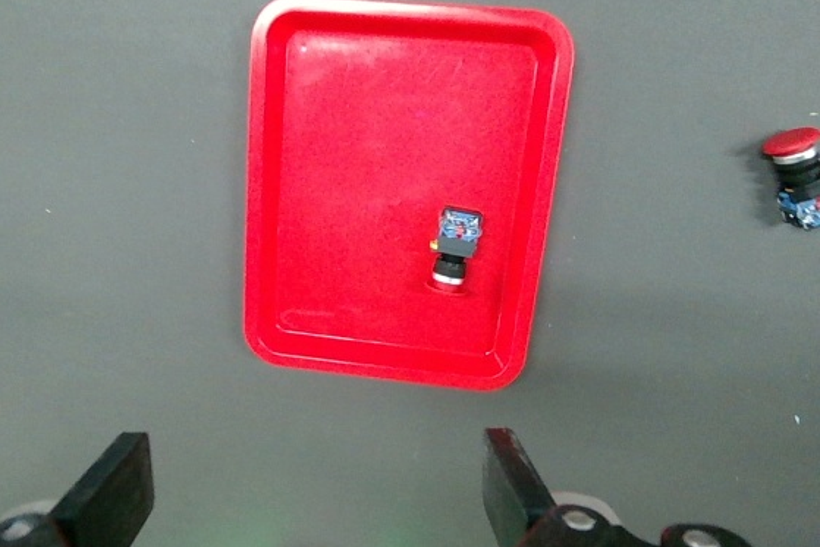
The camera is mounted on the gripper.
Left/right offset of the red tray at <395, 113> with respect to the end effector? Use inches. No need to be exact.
2 inches right.
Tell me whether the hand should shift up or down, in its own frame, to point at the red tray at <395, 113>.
Move the gripper up.
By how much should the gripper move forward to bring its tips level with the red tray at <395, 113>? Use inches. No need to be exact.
14 inches in the pointing direction.
